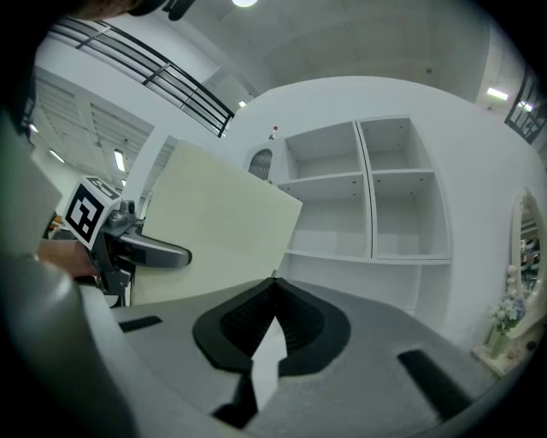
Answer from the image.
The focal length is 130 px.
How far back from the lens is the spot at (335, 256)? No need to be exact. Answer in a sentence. Along the camera's viewing axis, the spot at (335, 256) is 42 centimetres out.
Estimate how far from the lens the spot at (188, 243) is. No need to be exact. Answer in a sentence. The camera's distance to the spot at (188, 243) comes out to 15 centimetres.
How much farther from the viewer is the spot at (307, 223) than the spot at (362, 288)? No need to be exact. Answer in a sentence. Depth-wise, the spot at (307, 223) exceeds the spot at (362, 288) by 25 centimetres.
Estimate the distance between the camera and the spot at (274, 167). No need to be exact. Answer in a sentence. Along the camera's viewing axis, the spot at (274, 167) is 66 centimetres out.
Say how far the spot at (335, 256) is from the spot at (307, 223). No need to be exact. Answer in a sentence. The spot at (307, 223) lies at a distance from the spot at (335, 256) of about 34 centimetres.
